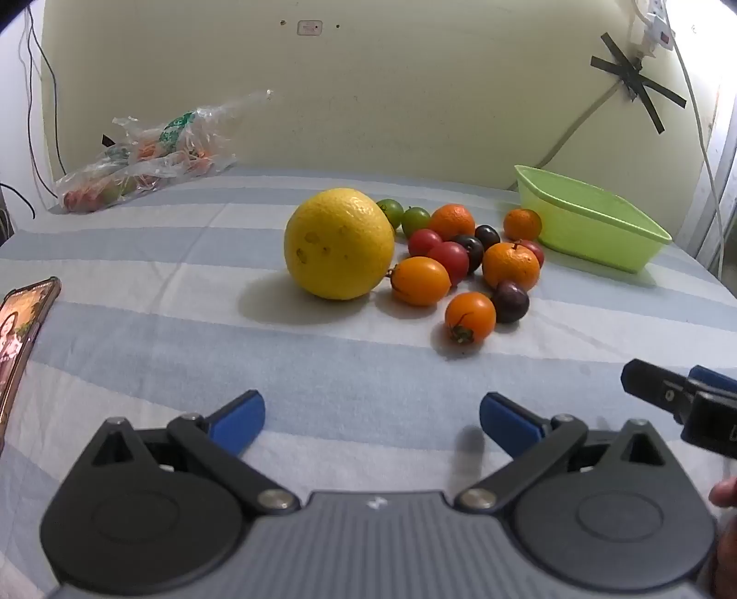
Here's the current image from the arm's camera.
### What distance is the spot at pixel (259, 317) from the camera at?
19.8 cm or so.

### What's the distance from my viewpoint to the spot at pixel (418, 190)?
About 41.1 cm.

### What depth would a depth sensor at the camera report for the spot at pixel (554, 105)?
About 39.6 cm.

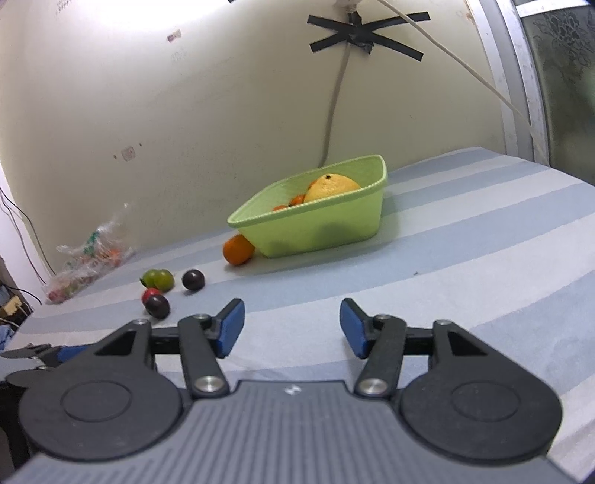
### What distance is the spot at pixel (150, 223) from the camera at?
56.4 cm or so.

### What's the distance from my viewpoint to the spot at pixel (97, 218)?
About 57.0 cm.

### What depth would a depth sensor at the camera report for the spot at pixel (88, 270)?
About 51.0 cm.

